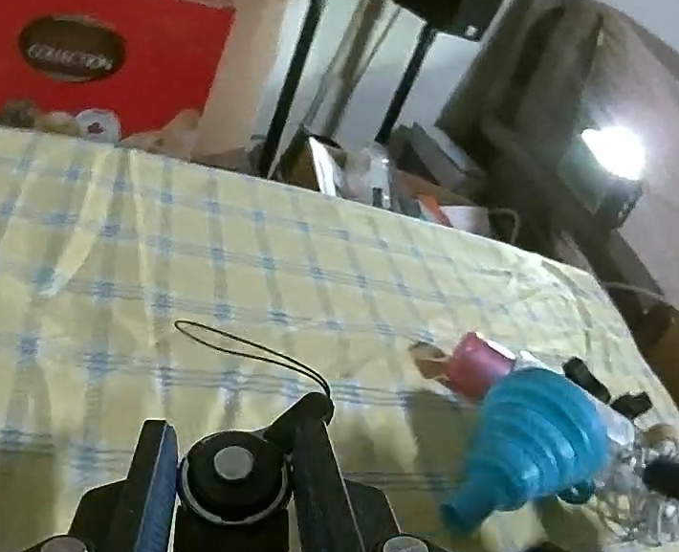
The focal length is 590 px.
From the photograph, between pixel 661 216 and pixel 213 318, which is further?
pixel 661 216

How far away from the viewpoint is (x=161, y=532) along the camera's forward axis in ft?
0.283

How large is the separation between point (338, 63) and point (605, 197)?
0.608 m

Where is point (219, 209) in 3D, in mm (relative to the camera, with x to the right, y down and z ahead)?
(-70, -40, 343)

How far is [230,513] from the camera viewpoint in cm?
10.1

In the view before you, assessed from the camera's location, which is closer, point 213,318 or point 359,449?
point 359,449

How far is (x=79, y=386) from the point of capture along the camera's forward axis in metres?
0.199

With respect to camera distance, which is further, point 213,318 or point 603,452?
point 213,318

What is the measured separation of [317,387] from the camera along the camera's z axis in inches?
10.06

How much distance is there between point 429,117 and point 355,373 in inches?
41.73

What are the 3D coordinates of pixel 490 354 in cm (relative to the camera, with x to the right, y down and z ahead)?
(7.7, 3.9, 29.0)

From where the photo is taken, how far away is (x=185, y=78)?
0.598m

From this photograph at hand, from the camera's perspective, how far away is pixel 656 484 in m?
0.234

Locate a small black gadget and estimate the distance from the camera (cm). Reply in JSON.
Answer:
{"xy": [234, 498], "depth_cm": 10.1}

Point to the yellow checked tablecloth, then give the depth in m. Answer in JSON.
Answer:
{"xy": [8, 296], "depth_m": 0.217}

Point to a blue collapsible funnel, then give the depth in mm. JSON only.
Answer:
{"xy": [534, 441], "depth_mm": 227}

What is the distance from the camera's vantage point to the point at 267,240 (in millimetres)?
336

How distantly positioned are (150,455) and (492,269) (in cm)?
37.6

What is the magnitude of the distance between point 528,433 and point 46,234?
23.6 centimetres

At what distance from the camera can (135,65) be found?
1.874 feet
